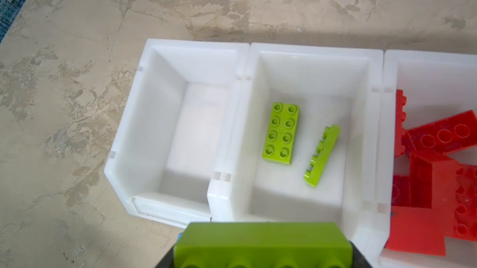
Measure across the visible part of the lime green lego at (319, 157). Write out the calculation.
Actual size ≈ 6.3 cm
Edge pixels: (308, 184), (334, 124)
Apparent size = √((334 − 308)² + (184 − 124)²) = 65 px
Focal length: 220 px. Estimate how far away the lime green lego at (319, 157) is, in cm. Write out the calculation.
Distance = focal length × actual size / apparent size = 220 × 6.3 / 65 = 21.3 cm
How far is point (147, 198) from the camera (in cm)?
23.9
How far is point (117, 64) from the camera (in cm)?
35.2
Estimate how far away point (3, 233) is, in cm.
31.6
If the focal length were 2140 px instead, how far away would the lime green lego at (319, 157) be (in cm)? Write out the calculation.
Distance = focal length × actual size / apparent size = 2140 × 6.3 / 65 = 207.4 cm
